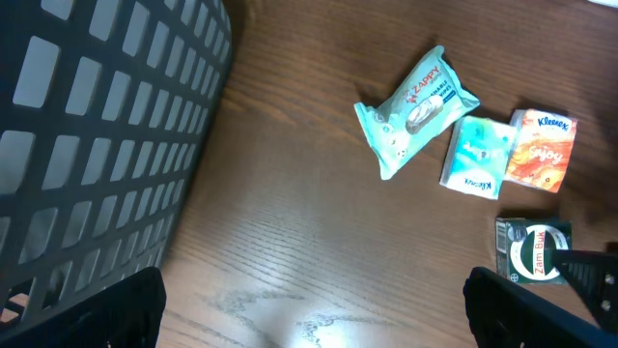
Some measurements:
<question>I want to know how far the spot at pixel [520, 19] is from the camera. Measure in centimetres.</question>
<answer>32.2 centimetres</answer>
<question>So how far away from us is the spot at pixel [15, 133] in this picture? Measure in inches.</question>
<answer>4.6 inches</answer>
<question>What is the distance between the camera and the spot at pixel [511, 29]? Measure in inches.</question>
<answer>12.7 inches</answer>
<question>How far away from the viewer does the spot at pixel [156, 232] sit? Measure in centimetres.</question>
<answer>30.1 centimetres</answer>
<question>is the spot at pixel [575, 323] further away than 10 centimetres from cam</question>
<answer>No</answer>
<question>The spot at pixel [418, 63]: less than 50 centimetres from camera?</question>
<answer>Yes</answer>
